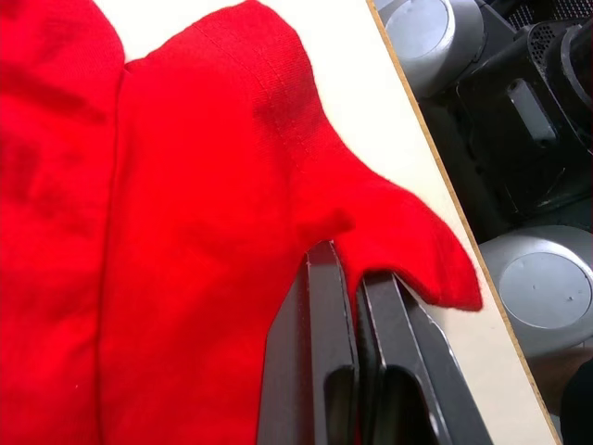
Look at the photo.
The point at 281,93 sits 0.111m from the camera.
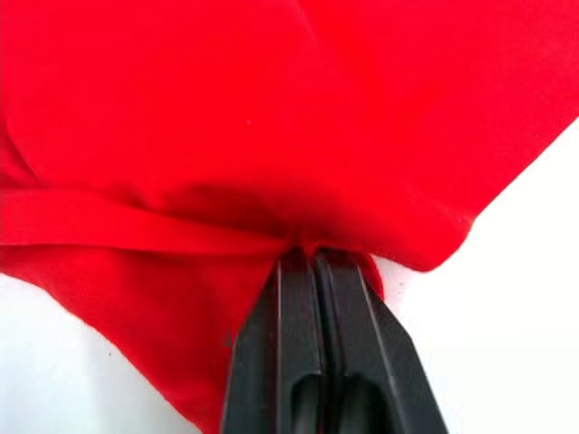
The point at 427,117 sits 0.092m from the camera.
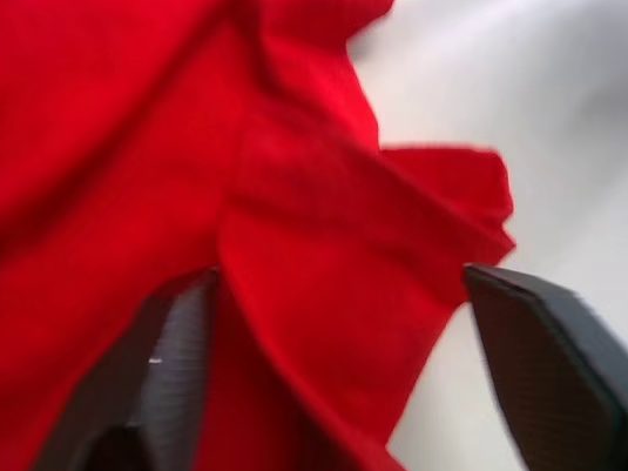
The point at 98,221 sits 0.110m from the camera.
